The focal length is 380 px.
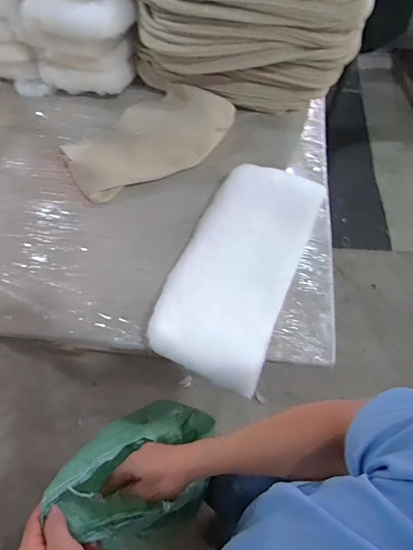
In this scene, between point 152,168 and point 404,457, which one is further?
point 152,168

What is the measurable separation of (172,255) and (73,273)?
8.25 inches

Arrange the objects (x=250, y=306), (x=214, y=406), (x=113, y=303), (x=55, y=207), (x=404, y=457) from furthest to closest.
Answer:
(x=214, y=406) > (x=55, y=207) > (x=113, y=303) > (x=250, y=306) > (x=404, y=457)

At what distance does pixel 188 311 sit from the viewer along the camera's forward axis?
0.70 m

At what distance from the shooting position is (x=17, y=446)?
4.635 ft

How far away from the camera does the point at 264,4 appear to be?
73.5cm

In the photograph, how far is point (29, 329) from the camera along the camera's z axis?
0.78 m

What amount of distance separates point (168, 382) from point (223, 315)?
0.85 metres

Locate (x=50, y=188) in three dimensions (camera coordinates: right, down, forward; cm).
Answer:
(-36.8, -20.4, 90.7)

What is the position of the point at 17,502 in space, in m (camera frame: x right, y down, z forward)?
(-0.656, 0.787, 1.333)

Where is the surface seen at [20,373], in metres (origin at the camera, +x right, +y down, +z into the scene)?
(-0.721, 0.382, 1.492)

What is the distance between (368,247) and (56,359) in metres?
1.40

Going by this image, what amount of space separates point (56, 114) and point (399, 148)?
4.853ft

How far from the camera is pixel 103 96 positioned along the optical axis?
3.348 ft

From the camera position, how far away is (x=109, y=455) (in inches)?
22.56

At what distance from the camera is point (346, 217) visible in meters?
1.72

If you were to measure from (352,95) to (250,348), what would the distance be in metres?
1.81

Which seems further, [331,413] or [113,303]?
[113,303]

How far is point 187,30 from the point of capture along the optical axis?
2.684 ft

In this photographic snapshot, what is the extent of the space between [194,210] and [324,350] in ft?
1.33

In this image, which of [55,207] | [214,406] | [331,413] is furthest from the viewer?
[214,406]

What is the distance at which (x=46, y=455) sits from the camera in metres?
1.40
